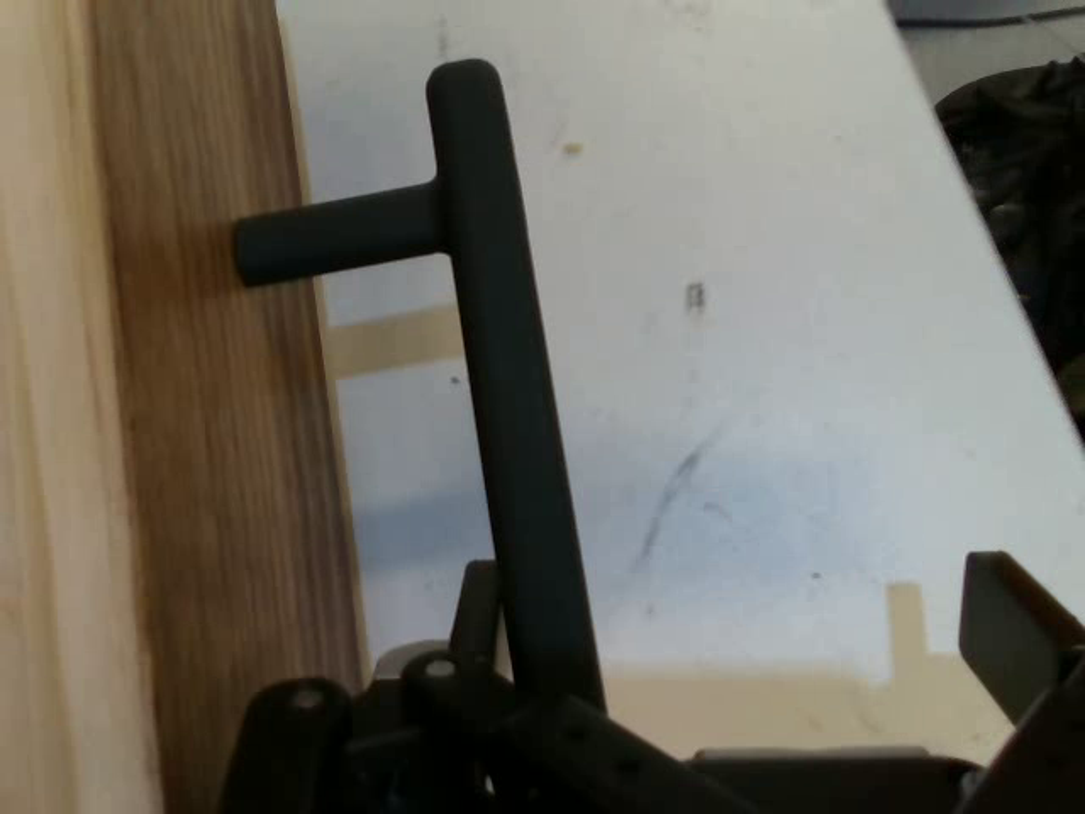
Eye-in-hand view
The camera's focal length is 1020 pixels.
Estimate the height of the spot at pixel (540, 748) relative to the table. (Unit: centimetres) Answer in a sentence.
It's 13.6 centimeters up.
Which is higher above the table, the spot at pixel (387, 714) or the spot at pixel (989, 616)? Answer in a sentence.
The spot at pixel (387, 714) is higher.
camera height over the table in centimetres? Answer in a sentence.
It's 24.7 centimeters up.
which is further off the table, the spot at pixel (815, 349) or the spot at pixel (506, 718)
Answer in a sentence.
It's the spot at pixel (506, 718).
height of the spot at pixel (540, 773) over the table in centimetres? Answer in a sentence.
It's 13.7 centimeters up.
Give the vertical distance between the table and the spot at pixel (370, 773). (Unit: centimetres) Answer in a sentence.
Its height is 12.4 centimeters.
